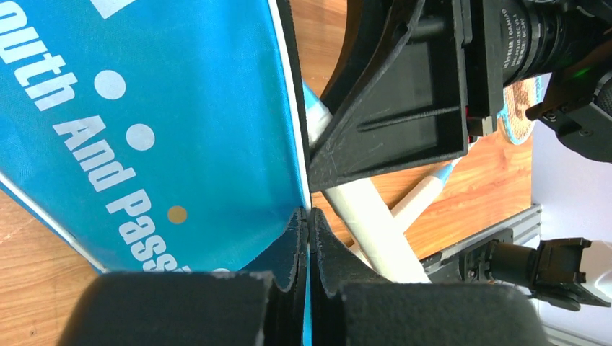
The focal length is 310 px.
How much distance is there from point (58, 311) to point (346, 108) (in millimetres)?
186

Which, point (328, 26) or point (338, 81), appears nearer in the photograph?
point (338, 81)

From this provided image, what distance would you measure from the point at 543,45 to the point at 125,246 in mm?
239

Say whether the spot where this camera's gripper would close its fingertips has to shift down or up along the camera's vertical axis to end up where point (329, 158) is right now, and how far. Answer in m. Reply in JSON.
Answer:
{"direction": "up", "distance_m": 0.025}

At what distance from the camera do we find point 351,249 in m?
0.308

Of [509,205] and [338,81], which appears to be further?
[509,205]

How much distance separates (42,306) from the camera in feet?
0.531

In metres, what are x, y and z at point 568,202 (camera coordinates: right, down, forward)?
(0.567, 0.057, 0.680)

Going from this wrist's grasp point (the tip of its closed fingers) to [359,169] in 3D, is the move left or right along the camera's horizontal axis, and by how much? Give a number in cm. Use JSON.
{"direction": "right", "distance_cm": 2.5}

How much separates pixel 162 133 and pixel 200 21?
0.048 metres

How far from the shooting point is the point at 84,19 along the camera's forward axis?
0.115 m

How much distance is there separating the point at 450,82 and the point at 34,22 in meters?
0.169

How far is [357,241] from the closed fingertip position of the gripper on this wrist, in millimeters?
47

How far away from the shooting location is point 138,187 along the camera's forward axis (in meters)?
0.134

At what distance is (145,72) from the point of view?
123 mm

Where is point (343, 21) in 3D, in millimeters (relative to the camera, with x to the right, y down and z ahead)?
(29, -144, 288)

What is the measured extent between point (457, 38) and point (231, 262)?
14.8 cm

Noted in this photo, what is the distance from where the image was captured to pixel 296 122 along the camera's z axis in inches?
5.16

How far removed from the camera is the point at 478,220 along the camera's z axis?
505 mm

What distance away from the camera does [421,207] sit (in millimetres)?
349

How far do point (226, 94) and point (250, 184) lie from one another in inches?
1.61

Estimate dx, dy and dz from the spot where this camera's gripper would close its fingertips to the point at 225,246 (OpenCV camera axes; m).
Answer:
(-0.041, 0.017, 0.003)

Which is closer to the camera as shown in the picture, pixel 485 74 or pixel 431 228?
pixel 485 74

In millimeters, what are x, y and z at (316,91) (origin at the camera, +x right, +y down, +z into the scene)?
(4, -75, 273)

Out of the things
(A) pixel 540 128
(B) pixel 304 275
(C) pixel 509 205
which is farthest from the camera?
(A) pixel 540 128

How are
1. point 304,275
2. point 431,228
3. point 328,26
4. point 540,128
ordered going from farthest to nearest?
point 540,128, point 431,228, point 328,26, point 304,275

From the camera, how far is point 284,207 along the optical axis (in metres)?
0.147
